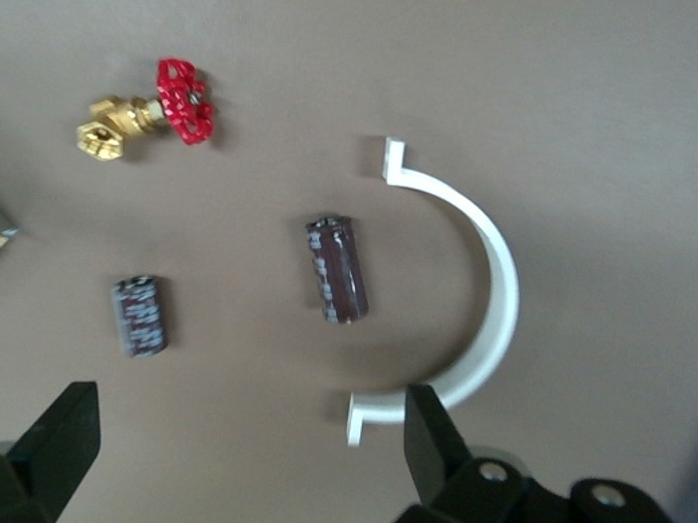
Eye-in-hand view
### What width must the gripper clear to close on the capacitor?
~27 millimeters

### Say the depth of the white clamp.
~320 millimeters

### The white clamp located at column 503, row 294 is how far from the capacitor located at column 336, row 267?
~104 millimeters

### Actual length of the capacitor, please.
~68 millimeters

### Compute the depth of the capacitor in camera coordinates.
~322 millimeters

